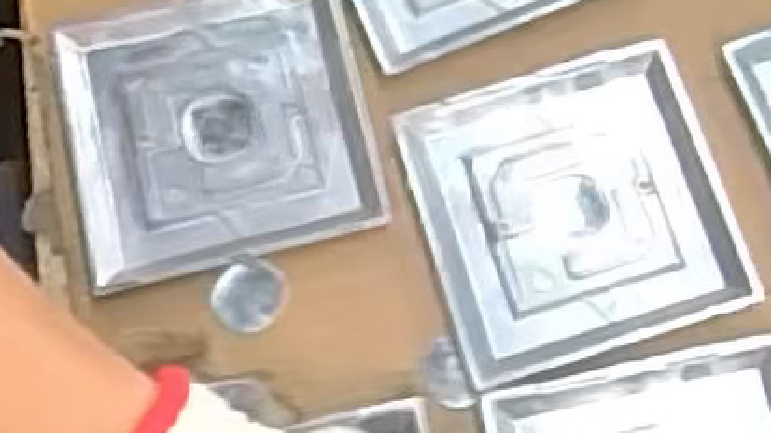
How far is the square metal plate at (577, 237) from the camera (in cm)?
39.1
